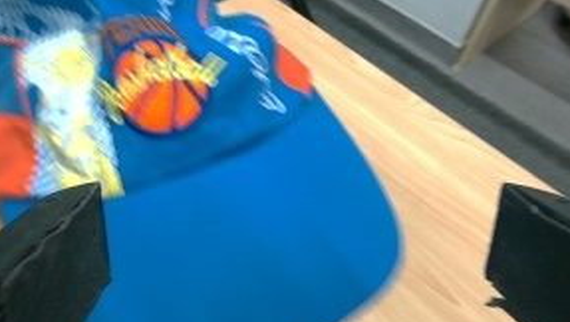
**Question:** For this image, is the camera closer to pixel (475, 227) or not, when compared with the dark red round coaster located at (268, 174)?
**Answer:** This photo doesn't show any dark red round coaster.

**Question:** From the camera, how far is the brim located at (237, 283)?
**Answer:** Maybe 13.4 centimeters.

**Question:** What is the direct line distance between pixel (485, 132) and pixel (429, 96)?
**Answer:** Best guess: 21.1 centimeters.

